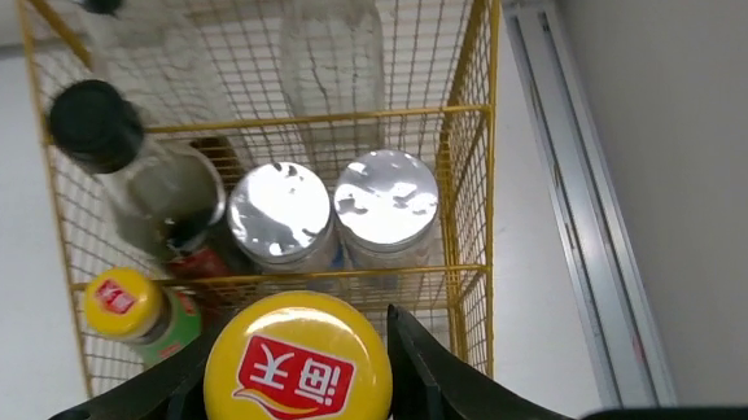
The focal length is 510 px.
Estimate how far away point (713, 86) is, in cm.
38.9
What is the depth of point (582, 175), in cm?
48.8
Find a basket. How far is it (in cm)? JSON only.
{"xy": [245, 3], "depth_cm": 55.0}
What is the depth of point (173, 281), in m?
0.289
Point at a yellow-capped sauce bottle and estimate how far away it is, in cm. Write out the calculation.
Pixel: (130, 310)
Opposite edges: (121, 341), (159, 287)
Size in pixels = √((159 − 121)² + (341 − 287)²) = 66 px
Physical size ≈ 2.9 cm
Depth = focal length × physical size / size in pixels = 510 × 2.9 / 66 = 22.4 cm
